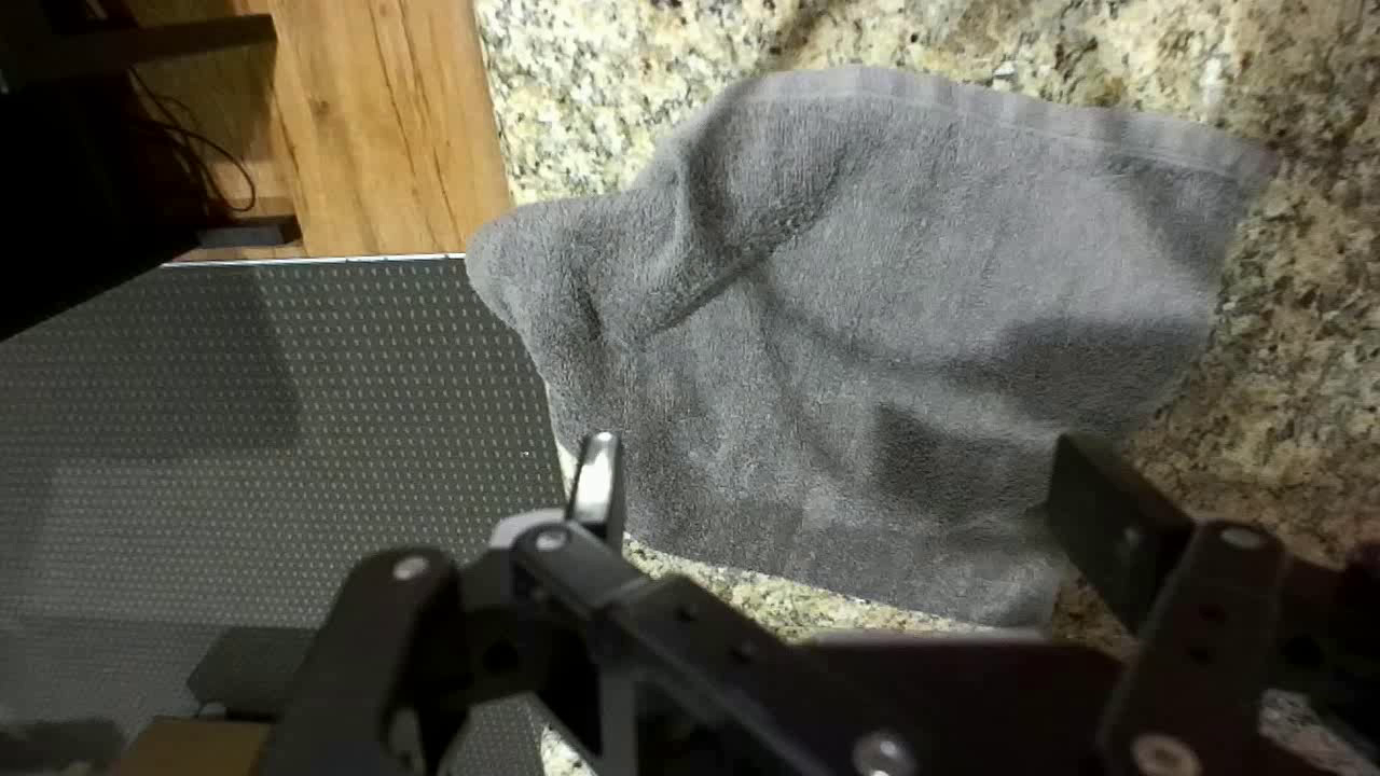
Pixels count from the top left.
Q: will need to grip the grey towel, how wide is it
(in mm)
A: 361 millimetres
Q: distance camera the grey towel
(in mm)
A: 372 millimetres
